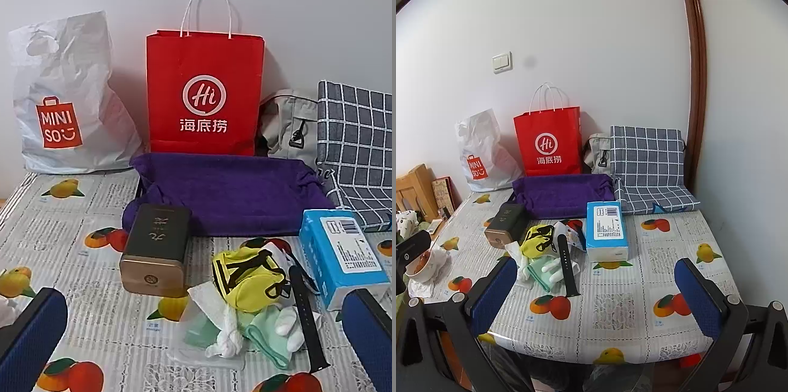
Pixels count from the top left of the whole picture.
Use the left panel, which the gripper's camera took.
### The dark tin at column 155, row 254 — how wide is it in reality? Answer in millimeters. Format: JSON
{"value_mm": 77}

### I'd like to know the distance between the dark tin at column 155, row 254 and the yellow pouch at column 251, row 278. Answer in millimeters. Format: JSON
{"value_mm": 124}

